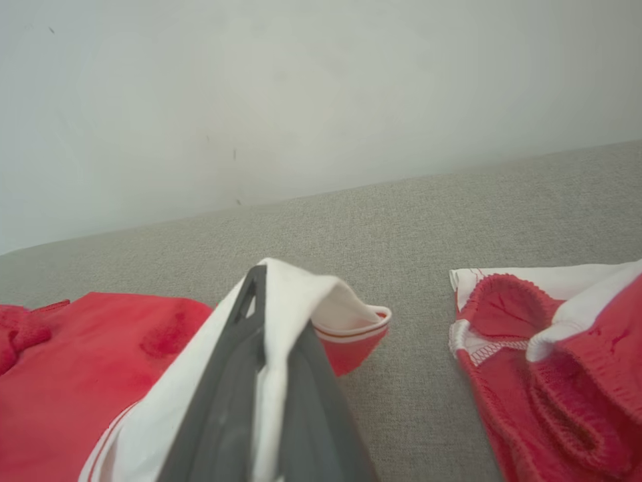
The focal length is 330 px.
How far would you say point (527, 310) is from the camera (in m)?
0.187

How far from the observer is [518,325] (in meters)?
0.195

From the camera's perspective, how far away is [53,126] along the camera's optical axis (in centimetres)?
48.3

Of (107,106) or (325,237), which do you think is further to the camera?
(107,106)

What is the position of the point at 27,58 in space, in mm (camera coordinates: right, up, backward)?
(-427, 268, -413)

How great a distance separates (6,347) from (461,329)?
0.287m

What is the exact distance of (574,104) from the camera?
0.441 meters

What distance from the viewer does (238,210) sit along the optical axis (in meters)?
0.390

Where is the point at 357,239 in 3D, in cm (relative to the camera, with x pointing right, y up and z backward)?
(3.1, 0.1, -29.6)

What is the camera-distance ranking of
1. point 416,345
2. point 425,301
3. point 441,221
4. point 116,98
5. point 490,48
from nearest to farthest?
point 416,345 < point 425,301 < point 441,221 < point 490,48 < point 116,98

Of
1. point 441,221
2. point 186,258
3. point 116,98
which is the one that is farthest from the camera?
point 116,98

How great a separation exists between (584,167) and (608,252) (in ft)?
0.399

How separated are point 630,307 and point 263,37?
42.8 cm

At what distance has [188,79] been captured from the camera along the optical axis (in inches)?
17.08

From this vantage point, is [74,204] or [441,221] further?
[74,204]

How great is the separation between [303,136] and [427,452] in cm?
41.8

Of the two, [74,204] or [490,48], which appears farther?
[74,204]

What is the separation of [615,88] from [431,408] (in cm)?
47.4

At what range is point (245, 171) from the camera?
530 millimetres

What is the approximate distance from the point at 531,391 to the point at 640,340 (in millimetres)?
49

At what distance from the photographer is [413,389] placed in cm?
19.2

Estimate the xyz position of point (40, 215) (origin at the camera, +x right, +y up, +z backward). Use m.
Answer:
(-0.594, 0.055, -0.618)

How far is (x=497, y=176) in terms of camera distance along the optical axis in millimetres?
335
